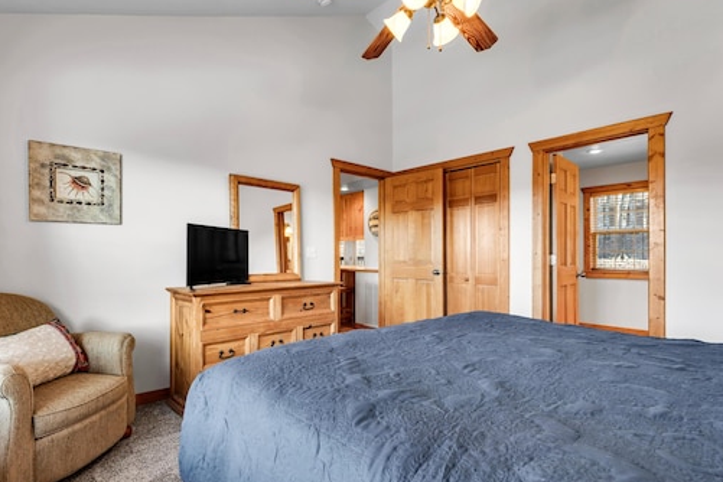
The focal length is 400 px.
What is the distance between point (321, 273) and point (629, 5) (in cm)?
337

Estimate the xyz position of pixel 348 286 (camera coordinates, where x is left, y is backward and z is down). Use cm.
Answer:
(22, -613, 71)

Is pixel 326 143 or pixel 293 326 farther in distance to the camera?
pixel 326 143

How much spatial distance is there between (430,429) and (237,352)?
2243 mm

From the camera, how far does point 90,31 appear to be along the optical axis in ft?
8.87

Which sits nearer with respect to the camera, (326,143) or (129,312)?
(129,312)

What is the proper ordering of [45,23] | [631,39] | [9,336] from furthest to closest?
[631,39], [45,23], [9,336]

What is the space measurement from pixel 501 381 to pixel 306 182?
3058 millimetres

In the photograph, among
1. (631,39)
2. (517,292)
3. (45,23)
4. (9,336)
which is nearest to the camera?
(9,336)

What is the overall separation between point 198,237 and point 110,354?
975 millimetres

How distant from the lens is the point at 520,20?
3.87m

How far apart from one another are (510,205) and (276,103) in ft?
7.96

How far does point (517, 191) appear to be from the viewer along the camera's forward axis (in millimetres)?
3877

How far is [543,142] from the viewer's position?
12.1 ft

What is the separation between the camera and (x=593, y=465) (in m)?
0.74

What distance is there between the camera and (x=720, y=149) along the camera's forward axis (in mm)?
2890

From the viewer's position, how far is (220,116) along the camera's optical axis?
10.9 feet

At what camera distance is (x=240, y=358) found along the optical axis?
1365 mm

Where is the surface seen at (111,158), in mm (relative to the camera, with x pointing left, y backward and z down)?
(1803, -2742, -596)

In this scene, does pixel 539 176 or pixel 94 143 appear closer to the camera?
pixel 94 143

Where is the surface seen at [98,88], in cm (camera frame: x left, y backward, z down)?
(188, -271, -108)

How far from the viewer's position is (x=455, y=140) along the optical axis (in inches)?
169

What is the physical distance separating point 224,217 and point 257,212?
33 cm
